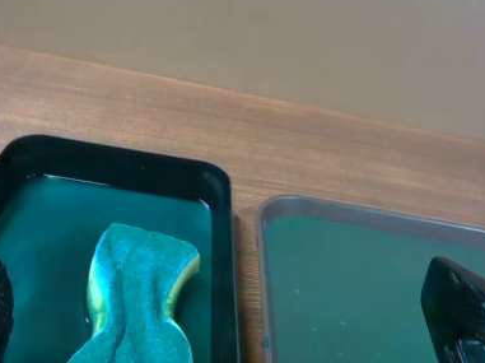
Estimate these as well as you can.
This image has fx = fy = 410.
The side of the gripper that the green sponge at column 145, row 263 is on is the left.
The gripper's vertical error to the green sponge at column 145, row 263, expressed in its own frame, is 0.118 m down.
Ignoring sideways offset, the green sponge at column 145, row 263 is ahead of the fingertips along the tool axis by 0.131 m.
